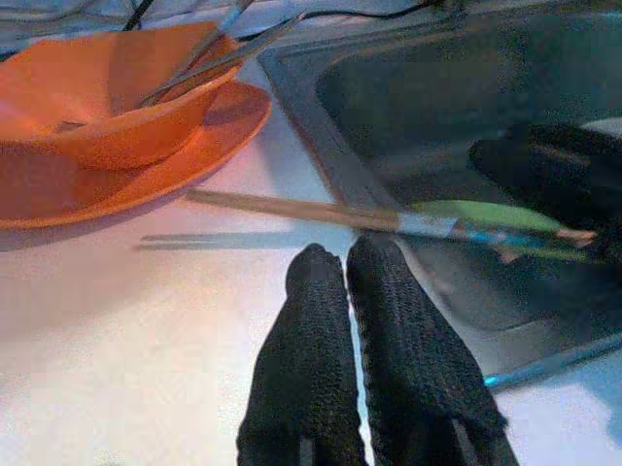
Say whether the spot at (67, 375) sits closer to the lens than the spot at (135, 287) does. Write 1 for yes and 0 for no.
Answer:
1
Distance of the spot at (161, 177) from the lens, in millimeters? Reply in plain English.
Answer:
Its depth is about 274 mm.
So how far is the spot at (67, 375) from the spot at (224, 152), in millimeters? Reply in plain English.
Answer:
Roughly 172 mm.
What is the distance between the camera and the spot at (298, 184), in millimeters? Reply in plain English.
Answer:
It's roughly 267 mm from the lens.
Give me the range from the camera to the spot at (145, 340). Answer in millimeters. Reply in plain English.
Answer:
It's about 186 mm away.
